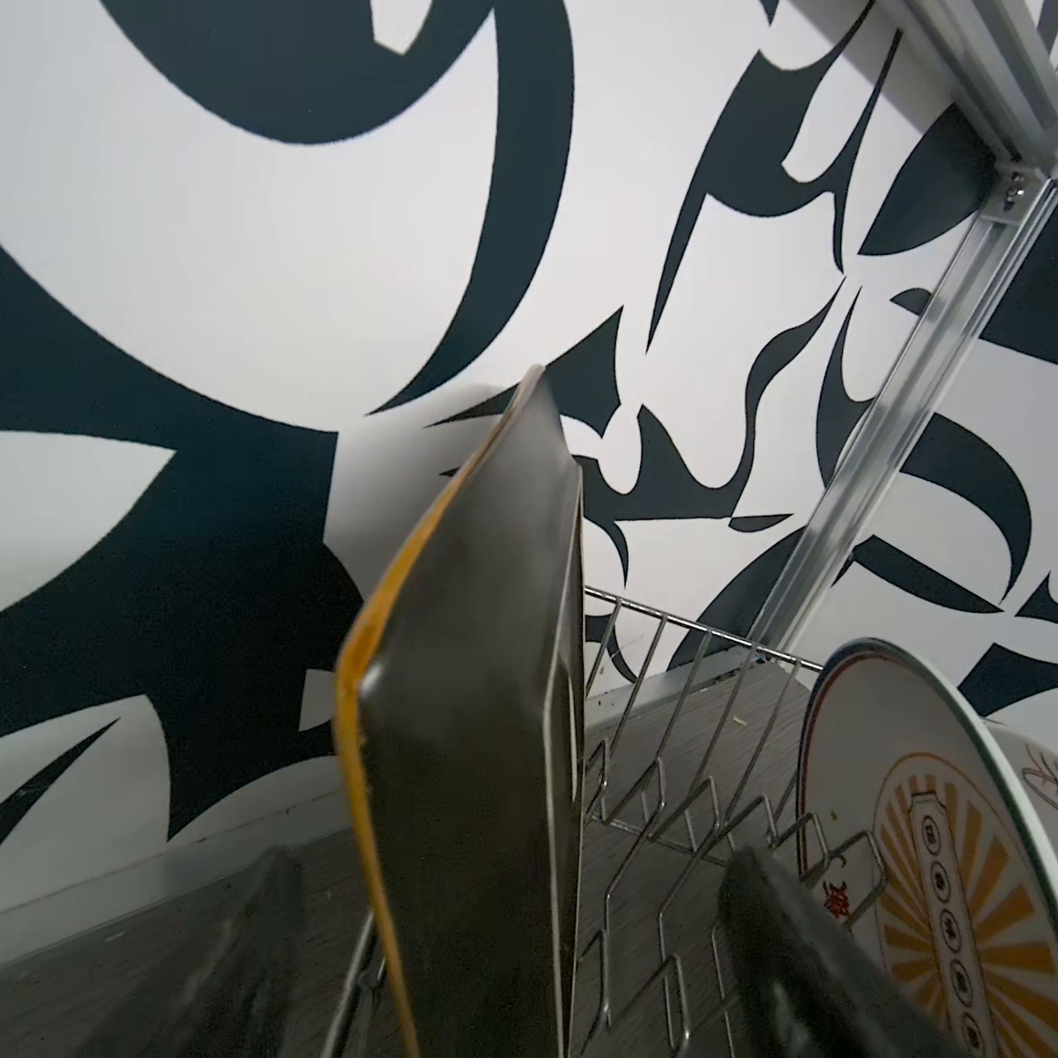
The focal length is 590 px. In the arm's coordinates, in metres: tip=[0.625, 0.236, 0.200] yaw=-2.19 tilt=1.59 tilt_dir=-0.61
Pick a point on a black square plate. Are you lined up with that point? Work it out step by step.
Black square plate: pixel (470, 733)
Where the gripper would land if it went straight down: (490, 932)
Offset right in the image ~ -0.012 m
Offset up in the image ~ 0.008 m
Image right, in the arm's axes = (cos(yaw), sin(yaw)) = (cos(-2.19), sin(-2.19)) = (-0.580, -0.814)
Image up, in the arm's axes = (-sin(yaw), cos(yaw)) = (0.814, -0.580)
Move = offset right * image right + offset up * image up = -0.012 * (-0.580, -0.814) + 0.008 * (0.814, -0.580) = (0.013, 0.005) m
New position = tip + move = (0.625, 0.236) + (0.013, 0.005) = (0.638, 0.241) m
Distance to move = sqrt(0.013**2 + 0.005**2) = 0.014 m
Lined up (within 0.02 m)? 0.014 < 0.02, so yes
